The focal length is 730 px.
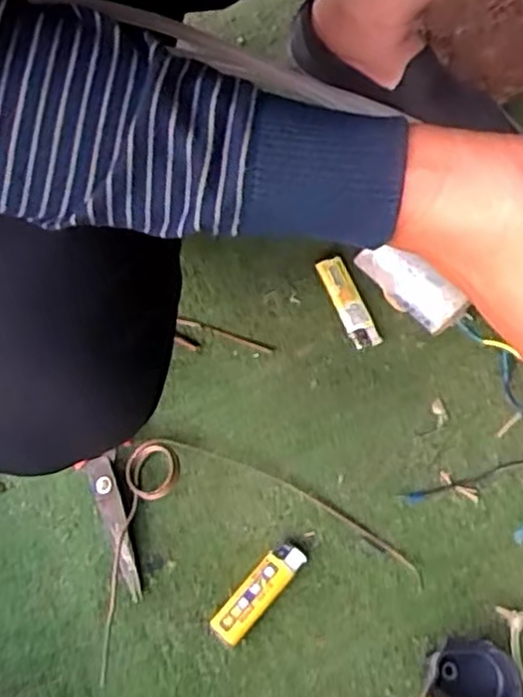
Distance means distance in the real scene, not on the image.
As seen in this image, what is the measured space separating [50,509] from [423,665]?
11.82 inches

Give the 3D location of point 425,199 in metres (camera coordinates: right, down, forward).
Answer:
(0.061, -0.056, 0.272)

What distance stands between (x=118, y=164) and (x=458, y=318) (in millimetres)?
386

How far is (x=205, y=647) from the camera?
54.6 centimetres

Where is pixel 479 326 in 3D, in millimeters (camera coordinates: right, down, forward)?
(173, -19, 594)

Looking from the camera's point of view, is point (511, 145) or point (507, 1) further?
point (507, 1)

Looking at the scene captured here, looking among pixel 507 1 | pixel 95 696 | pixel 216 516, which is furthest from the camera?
pixel 507 1

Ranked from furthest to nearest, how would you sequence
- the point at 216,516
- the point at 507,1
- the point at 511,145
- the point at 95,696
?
the point at 507,1
the point at 216,516
the point at 95,696
the point at 511,145

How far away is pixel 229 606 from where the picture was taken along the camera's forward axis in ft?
1.801

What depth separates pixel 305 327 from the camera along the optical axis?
61.4cm

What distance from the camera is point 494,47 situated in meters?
0.739

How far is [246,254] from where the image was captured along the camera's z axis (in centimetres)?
64.0

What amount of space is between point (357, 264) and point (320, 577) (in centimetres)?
24.2

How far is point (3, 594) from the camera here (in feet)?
1.847

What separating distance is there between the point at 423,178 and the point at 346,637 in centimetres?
39.4

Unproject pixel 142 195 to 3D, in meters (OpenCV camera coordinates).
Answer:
(-0.047, -0.061, 0.282)

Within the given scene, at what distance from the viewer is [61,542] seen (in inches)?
22.69

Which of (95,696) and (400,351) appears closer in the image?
(95,696)

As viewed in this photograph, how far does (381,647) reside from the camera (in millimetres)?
555

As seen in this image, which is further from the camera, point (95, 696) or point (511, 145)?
point (95, 696)

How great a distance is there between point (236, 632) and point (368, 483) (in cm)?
14.7

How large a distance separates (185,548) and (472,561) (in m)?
0.217

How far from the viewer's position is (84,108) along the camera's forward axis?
26.8cm
